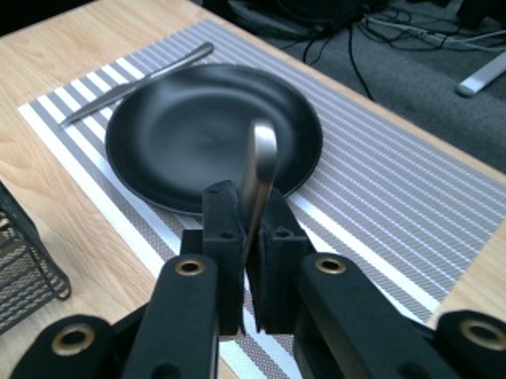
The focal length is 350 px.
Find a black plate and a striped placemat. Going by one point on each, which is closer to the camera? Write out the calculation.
Black plate: at (179, 129), depth: about 37.3 cm
Striped placemat: at (400, 209), depth: about 31.6 cm
Comparison: 31.6 < 37.3
Closer: striped placemat
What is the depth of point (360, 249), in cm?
29.4
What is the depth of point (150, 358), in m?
0.048
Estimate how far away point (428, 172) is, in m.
0.339
